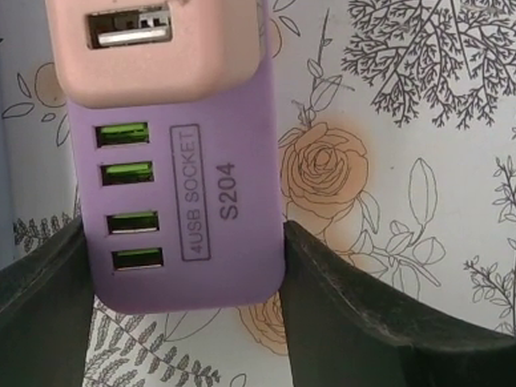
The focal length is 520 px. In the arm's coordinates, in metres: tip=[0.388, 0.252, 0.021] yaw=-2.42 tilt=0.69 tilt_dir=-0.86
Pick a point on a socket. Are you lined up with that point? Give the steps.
Socket: pixel (194, 208)
Where the gripper would land if it went straight down: (188, 230)
Error right in the picture ≈ 0.001 m
Error up in the picture ≈ 0.012 m
Picture right, in the arm's axes = (cos(yaw), sin(yaw)) = (cos(-2.42), sin(-2.42)) = (-0.751, -0.661)
Picture up, in the arm's axes = (-sin(yaw), cos(yaw)) = (0.661, -0.751)
Move = error right × picture right + error up × picture up = 0.001 × (-0.751, -0.661) + 0.012 × (0.661, -0.751) = (0.007, -0.010) m
New position = tip + move = (0.388, 0.252) + (0.007, -0.010) = (0.395, 0.242) m
Length of the move = √(0.007² + (-0.010)²) = 0.012 m
Lined up (within 0.02 m)? 0.012 < 0.02, so yes
